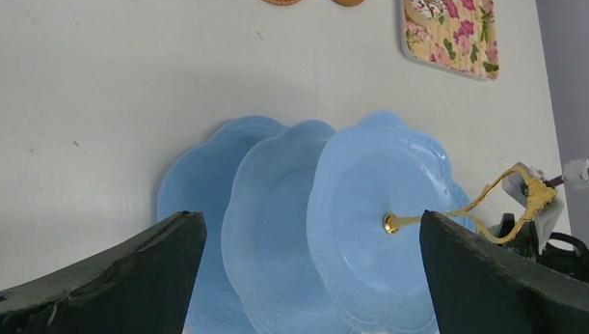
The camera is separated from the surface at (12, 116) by 36.3 cm.
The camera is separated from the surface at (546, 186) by 34.4 cm.
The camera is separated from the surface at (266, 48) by 49.1 cm.
